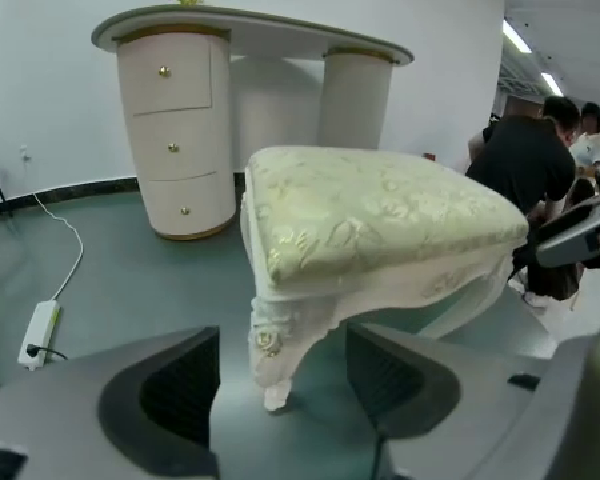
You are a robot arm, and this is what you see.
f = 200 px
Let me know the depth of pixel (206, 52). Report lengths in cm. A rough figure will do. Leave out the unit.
40

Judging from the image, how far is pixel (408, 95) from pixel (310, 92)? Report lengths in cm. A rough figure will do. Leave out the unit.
67

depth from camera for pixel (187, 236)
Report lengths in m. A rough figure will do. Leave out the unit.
0.69

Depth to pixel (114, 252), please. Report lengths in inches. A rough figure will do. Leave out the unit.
24

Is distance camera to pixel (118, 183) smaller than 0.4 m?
No

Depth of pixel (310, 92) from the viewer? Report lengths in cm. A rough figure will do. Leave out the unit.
91

